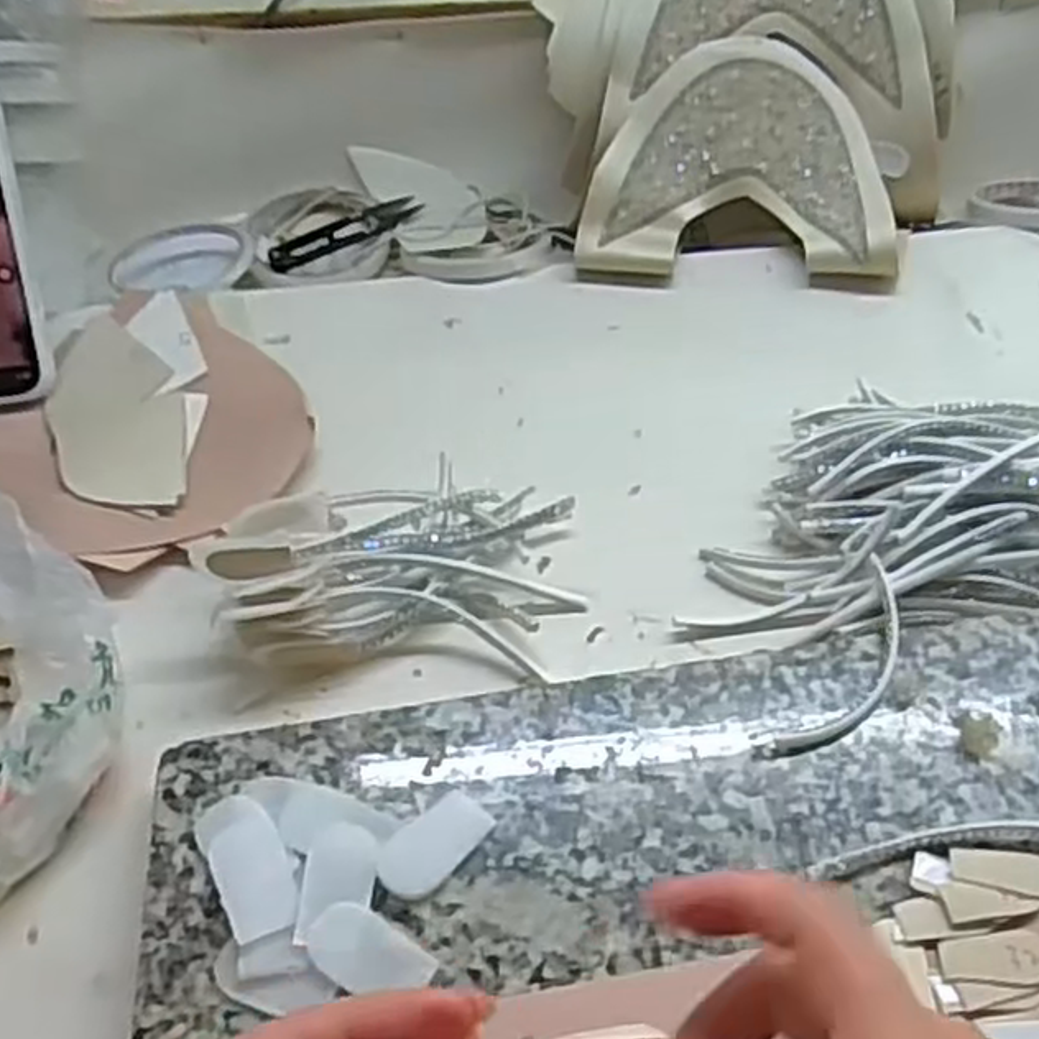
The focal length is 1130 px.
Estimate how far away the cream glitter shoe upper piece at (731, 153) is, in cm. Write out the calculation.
Opposite edges: (577, 229), (899, 229)
Real span: about 18.8 cm
Span in pixels = 899 - 577 = 322 px
Depth = focal length * real span / span in pixels = 1130 * 18.8 / 322 = 66.0 cm
